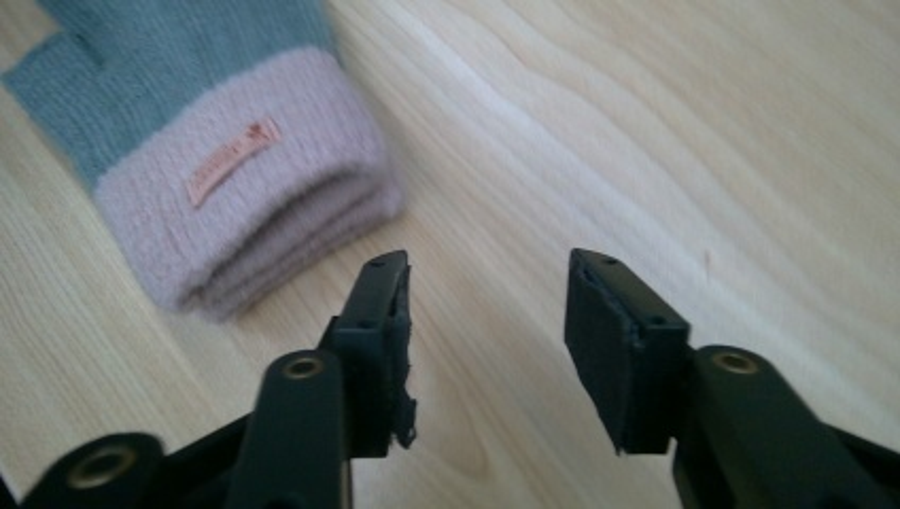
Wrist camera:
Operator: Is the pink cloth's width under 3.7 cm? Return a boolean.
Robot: false
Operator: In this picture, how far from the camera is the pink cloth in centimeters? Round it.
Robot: approx. 13 cm
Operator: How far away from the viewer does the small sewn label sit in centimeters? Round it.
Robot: approx. 13 cm
